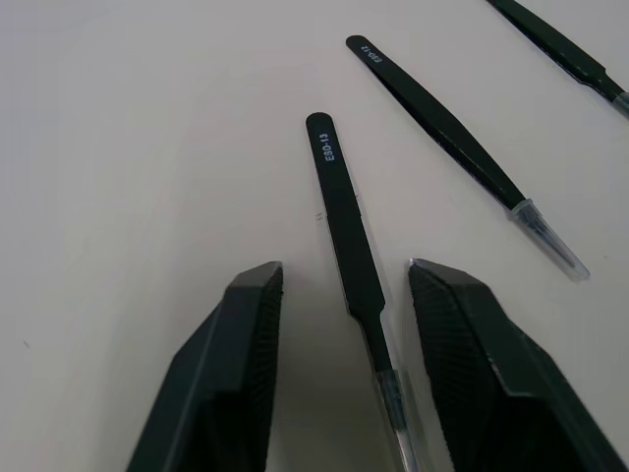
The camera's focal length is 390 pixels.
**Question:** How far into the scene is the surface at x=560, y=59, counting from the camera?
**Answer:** It's 141 millimeters away.

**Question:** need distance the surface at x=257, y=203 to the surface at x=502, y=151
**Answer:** Around 78 millimeters.

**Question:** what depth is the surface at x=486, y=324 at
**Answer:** It's roughly 64 millimeters from the lens.

